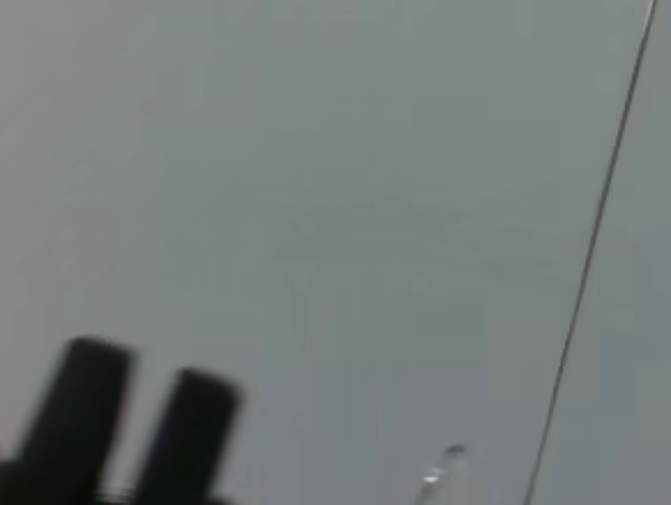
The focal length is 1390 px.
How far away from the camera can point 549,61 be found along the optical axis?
2.462 feet

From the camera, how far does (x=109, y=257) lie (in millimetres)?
725

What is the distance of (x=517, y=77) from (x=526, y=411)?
0.592 ft

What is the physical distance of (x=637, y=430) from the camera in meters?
0.71

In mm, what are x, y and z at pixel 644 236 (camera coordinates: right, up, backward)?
(164, 9, -731)

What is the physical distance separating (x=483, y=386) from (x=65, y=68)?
0.899ft

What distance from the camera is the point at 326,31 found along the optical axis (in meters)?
0.75

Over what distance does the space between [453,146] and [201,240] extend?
0.464ft

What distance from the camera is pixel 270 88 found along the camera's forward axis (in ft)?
2.44

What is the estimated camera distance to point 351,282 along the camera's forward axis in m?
0.73

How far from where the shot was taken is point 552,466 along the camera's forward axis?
70.8 cm

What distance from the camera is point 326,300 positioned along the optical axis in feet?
2.37

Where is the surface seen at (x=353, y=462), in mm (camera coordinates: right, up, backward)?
(9, -106, -707)

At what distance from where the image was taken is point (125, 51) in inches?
29.41

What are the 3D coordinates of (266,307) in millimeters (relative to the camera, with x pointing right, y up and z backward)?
(-36, -29, -722)

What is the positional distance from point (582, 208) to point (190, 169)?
0.21 metres

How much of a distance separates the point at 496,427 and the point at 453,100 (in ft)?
0.58

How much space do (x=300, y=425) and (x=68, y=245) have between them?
0.494 feet
